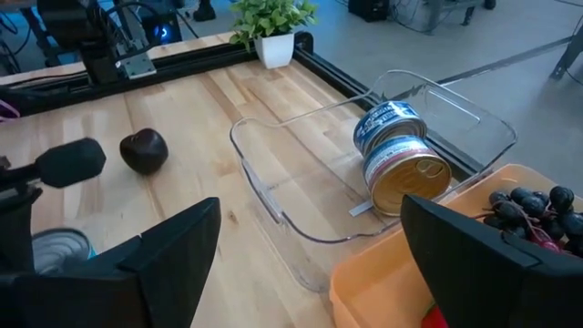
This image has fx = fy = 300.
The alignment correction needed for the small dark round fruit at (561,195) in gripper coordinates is 230 mm right and 63 mm down.
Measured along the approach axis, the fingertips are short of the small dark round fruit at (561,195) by 137 mm.
